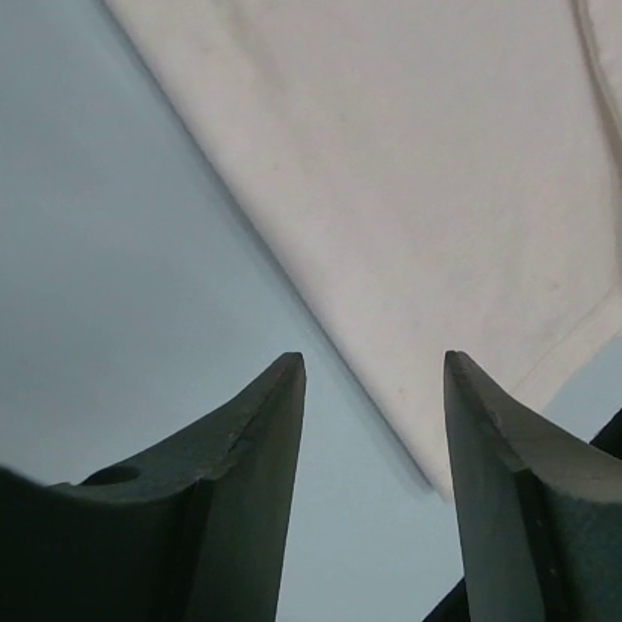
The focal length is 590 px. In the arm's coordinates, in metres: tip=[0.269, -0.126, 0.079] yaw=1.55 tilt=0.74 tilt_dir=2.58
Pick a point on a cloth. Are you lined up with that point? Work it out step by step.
Cloth: at (490, 144)
Spot straight below the gripper: (289, 291)
Gap right in the picture ≈ 0.083 m
Gap up in the picture ≈ 0.049 m
Picture right, in the arm's axes = (cos(yaw), sin(yaw)) = (cos(1.55), sin(1.55)) = (0.021, 1.000)
Picture up, in the arm's axes = (-sin(yaw), cos(yaw)) = (-1.000, 0.021)
Move = gap right · picture right + gap up · picture up = 0.083 · (0.021, 1.000) + 0.049 · (-1.000, 0.021) = (-0.047, 0.084) m
Target = tip + move = (0.269, -0.126) + (-0.047, 0.084) = (0.222, -0.042) m
Distance to move = √((-0.047)² + 0.084²) = 0.096 m
Lined up (within 0.02 m)? 0.096 ≥ 0.02, so no
